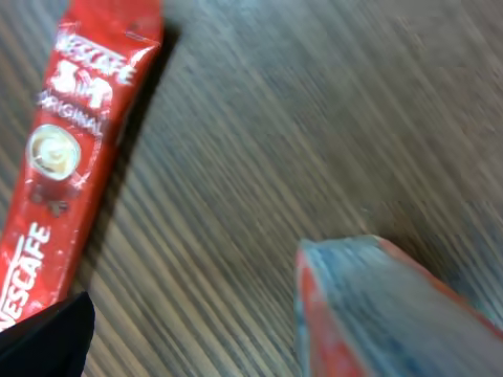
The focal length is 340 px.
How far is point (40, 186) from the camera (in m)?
0.109
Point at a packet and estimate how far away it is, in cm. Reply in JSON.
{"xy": [109, 29], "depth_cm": 9.8}
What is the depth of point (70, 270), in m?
0.115
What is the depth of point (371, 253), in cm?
8.9
